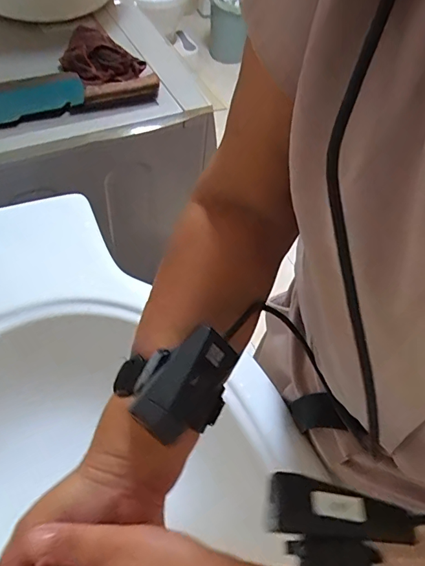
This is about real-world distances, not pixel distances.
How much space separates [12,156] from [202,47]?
240.0 cm

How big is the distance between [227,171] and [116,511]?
0.23 metres

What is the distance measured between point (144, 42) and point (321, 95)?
3.341 ft

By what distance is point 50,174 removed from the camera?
64.8cm

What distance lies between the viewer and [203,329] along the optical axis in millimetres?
266

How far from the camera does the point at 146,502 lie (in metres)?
0.27

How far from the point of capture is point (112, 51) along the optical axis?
0.74 metres

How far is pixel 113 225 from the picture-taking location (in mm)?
806

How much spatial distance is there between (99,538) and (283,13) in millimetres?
284

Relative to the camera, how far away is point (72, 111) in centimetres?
65.7

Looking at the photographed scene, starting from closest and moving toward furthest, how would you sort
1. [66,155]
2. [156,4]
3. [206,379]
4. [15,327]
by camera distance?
[206,379] < [15,327] < [66,155] < [156,4]

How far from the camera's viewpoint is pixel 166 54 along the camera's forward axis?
1.13m

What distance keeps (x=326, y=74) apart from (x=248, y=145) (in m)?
0.09

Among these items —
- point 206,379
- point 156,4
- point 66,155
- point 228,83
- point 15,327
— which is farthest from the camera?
point 228,83

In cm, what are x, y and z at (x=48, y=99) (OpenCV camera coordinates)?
(-27.2, -30.4, 71.8)

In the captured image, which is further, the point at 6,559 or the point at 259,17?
the point at 6,559

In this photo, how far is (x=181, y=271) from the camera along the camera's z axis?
0.980ft

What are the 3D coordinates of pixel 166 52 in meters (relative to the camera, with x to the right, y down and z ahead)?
(-0.120, -0.601, 1.140)

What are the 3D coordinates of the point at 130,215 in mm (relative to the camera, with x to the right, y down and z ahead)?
(-155, -127, 814)

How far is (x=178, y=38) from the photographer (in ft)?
7.90

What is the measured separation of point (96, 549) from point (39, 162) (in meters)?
0.54

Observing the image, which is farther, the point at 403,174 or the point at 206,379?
the point at 206,379
